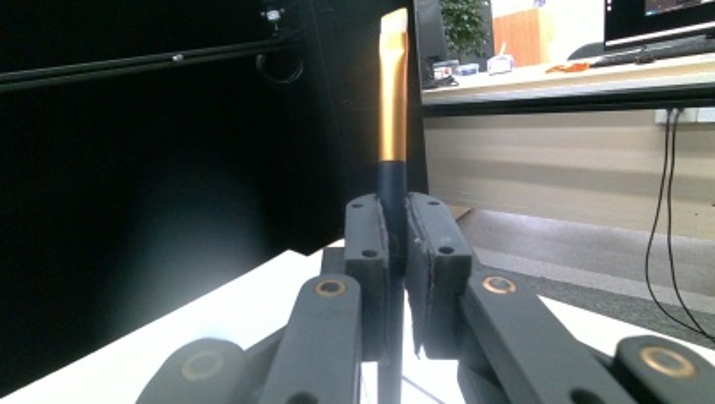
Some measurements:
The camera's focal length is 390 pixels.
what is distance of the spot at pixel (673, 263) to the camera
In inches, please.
I'd estimate 47.5 inches.

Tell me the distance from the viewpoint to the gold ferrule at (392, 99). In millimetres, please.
It's roughly 89 millimetres from the lens.

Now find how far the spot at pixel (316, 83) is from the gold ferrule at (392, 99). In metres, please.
1.202 metres

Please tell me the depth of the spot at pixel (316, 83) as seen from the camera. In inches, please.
Close to 48.4 inches.

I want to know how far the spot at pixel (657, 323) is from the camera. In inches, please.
42.8 inches or so.

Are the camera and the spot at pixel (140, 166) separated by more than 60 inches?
No.

